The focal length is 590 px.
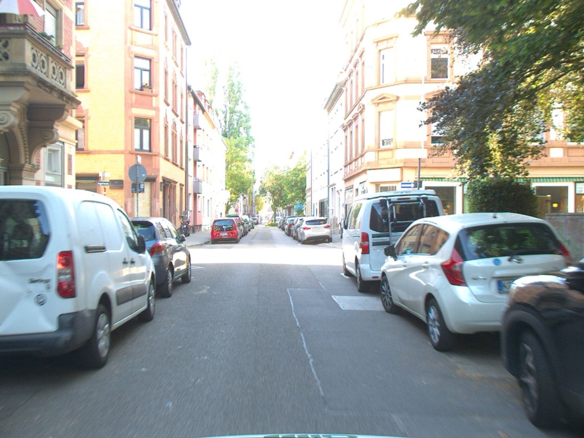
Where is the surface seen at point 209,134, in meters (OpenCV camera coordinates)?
(-8.89, -8.68, 63.27)

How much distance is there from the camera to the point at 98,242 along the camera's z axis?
20.0 feet

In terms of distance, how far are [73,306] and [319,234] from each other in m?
29.1

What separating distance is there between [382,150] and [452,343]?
86.2 feet

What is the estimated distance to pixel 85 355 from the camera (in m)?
5.80

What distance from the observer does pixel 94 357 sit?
19.0 feet

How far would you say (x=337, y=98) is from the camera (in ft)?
156

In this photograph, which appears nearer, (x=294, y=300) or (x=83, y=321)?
(x=83, y=321)

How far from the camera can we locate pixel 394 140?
31930 mm

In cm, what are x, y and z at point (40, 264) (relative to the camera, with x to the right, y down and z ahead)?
(-227, 39, 526)

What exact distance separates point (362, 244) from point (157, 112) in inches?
963

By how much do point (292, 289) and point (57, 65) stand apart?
7.86m

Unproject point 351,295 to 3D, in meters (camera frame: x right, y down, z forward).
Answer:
(1.14, 1.41, 11.43)

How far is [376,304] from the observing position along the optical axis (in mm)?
10342

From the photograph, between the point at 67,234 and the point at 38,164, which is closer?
the point at 67,234

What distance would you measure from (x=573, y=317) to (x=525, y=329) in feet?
3.09

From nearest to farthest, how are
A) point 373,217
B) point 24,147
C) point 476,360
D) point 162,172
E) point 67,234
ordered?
point 67,234, point 476,360, point 373,217, point 24,147, point 162,172

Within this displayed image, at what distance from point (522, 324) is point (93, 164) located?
101 ft

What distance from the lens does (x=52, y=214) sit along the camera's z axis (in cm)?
531

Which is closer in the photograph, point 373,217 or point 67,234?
point 67,234

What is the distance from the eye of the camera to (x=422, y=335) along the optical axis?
774 centimetres

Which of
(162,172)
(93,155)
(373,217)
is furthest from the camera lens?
(162,172)

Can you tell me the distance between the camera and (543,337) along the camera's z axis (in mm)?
4435
